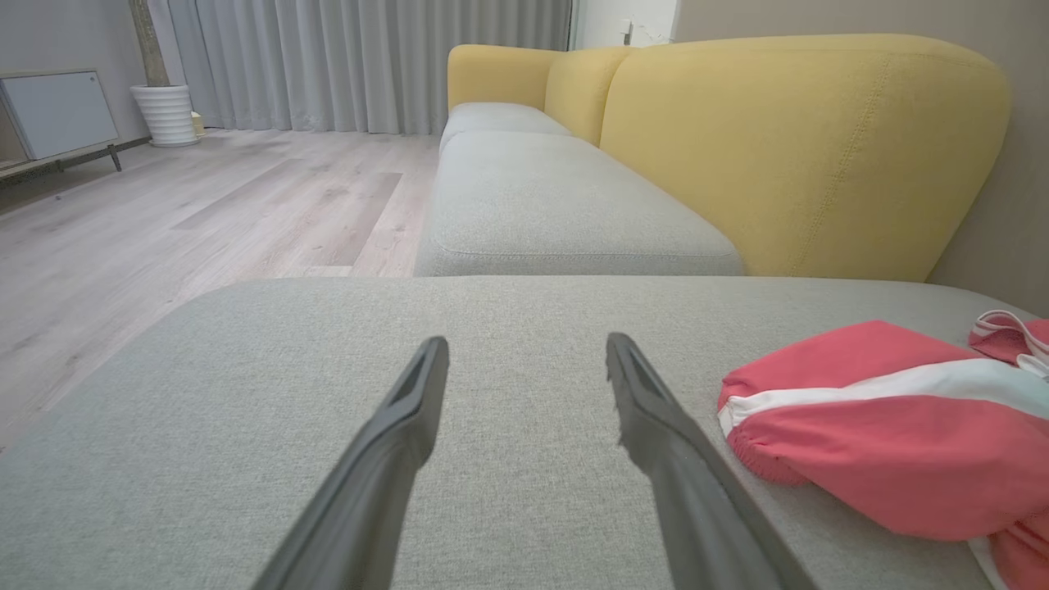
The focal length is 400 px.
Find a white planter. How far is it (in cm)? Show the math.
Pixel: (161, 101)
Edge pixels: (145, 119), (190, 109)
Apparent size = sqrt((190 - 145)^2 + (119 - 109)^2) = 46 px
Actual size: about 27.9 cm
Distance from the camera = focal length * actual size / apparent size = 400 * 27.9 / 46 = 242.6 cm
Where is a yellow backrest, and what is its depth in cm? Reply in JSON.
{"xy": [821, 138], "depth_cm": 58.7}
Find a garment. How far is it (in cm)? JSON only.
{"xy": [879, 415], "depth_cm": 19.9}
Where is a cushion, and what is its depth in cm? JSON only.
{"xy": [544, 210], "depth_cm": 70.1}
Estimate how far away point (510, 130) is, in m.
1.637
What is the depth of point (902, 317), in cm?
41.9
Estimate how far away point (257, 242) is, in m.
1.371
